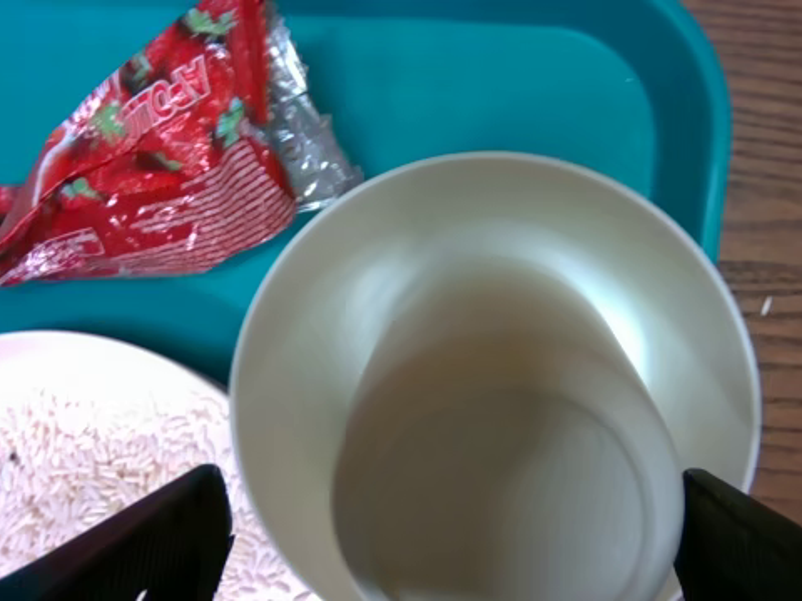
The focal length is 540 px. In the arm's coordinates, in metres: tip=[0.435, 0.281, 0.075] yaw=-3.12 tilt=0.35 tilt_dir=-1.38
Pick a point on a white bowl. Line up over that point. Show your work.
White bowl: pixel (495, 366)
Going straight down, the gripper lands at: (446, 497)
Offset right in the picture ≈ 0.008 m
Offset up in the picture ≈ 0.026 m
Picture right, in the arm's axes = (cos(yaw), sin(yaw)) = (cos(-3.12), sin(-3.12)) = (-1.000, -0.022)
Picture up, in the arm's axes = (-sin(yaw), cos(yaw)) = (0.022, -1.000)
Move = offset right * picture right + offset up * picture up = 0.008 * (-1.000, -0.022) + 0.026 * (0.022, -1.000) = (-0.007, -0.026) m
Goal = tip + move = (0.435, 0.281) + (-0.007, -0.026) = (0.428, 0.255) m
Distance to move = sqrt((-0.007)^2 + (-0.026)^2) = 0.027 m
Lined up before the move (within 0.02 m)? 0.027 >= 0.02, so no
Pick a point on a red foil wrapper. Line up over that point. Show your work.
Red foil wrapper: pixel (154, 192)
Going straight down, the gripper lands at: (446, 497)
Offset right in the picture ≈ -0.082 m
Offset up in the picture ≈ 0.059 m
Picture right, in the arm's axes = (cos(yaw), sin(yaw)) = (cos(-3.12), sin(-3.12)) = (-1.000, -0.022)
Picture up, in the arm's axes = (-sin(yaw), cos(yaw)) = (0.022, -1.000)
Move = offset right * picture right + offset up * picture up = -0.082 * (-1.000, -0.022) + 0.059 * (0.022, -1.000) = (0.083, -0.057) m
Goal = tip + move = (0.435, 0.281) + (0.083, -0.057) = (0.518, 0.224) m
Distance to move = sqrt(0.083^2 + (-0.057)^2) = 0.101 m
Lined up before the move (within 0.02 m)? 0.101 >= 0.02, so no
